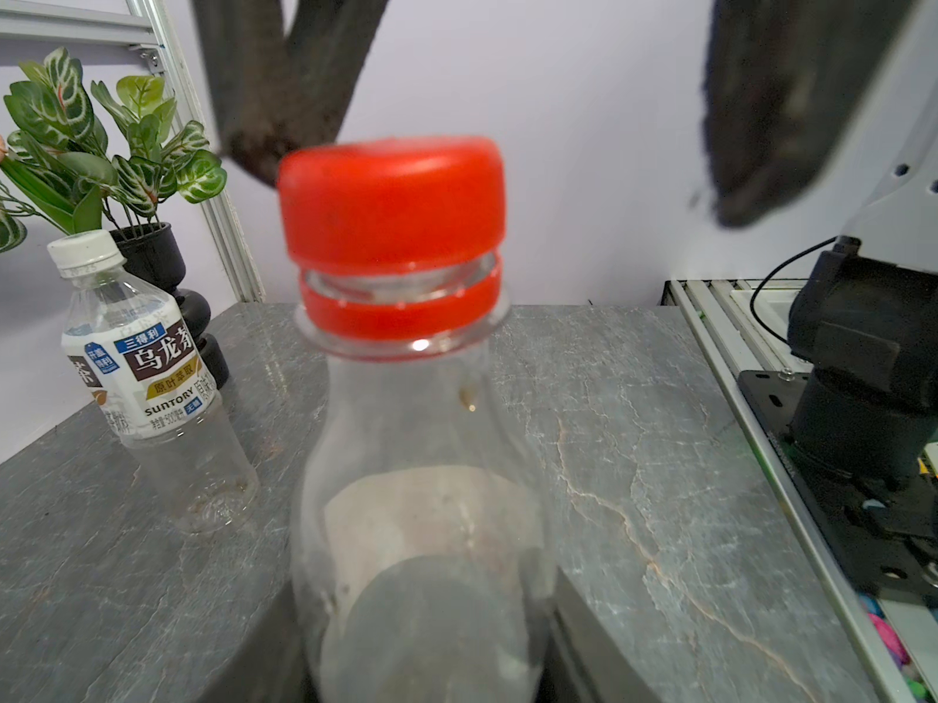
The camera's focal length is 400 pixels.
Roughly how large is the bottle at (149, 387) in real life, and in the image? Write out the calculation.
True size ≈ 21.3 cm
Endpoints: (75, 235), (218, 528)
Apparent size = √((218 − 75)² + (528 − 235)²) = 326 px
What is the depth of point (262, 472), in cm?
35.5
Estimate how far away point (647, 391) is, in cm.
37.4
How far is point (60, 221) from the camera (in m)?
0.343
